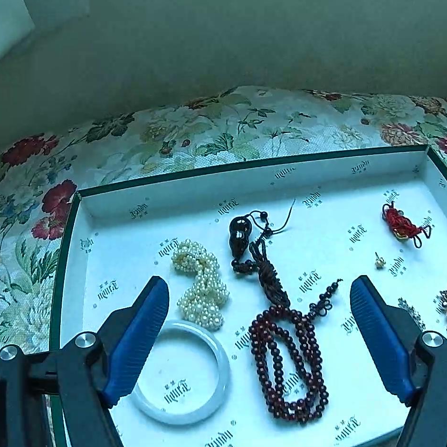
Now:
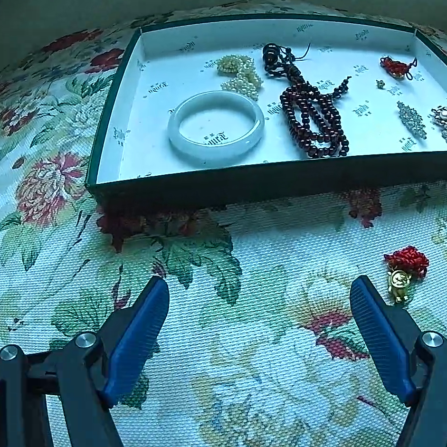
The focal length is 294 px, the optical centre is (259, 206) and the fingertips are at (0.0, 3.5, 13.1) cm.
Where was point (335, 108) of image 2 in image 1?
[316, 336]
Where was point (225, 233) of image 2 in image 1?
out of view
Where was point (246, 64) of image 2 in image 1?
[205, 274]
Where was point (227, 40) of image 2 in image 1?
[187, 198]
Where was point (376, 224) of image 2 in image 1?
out of view
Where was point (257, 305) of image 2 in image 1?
out of view
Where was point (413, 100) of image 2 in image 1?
[419, 277]
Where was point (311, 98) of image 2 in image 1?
[288, 319]
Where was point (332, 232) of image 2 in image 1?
out of view
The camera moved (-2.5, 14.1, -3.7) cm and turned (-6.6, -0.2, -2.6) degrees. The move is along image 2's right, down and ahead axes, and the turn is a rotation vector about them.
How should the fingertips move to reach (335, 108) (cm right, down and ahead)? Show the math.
Same point in image 1: (316, 336)
Lens distortion: too large to triangulate
Depth ≈ 20.8 cm
Right of the camera ≈ 5.7 cm
Down from the camera ≈ -7.4 cm
From the fingertips = (right, down, depth) − fingertips = (5.7, -7.4, 20.8) − (0.0, 3.5, 13.1) = (5.7, -10.9, 7.7) cm
Is that point where the fingertips would close? no
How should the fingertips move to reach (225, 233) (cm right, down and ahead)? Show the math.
Same point in image 1: out of view, so can't triangulate
Depth ≈ 16.5 cm
Right of the camera = (x − centre x) × depth ÷ focal length = (225 − 259) × 16.5 ÷ 294 = -1.9 cm
Down from the camera = (y − centre y) × depth ÷ focal length = (233 − 206) × 16.5 ÷ 294 = 1.5 cm
From the fingertips = (right, down, depth) − fingertips = (-1.9, 1.5, 16.5) − (0.0, 3.5, 13.1) = (-1.9, -2.0, 3.4) cm
Is that point where the fingertips would close? no
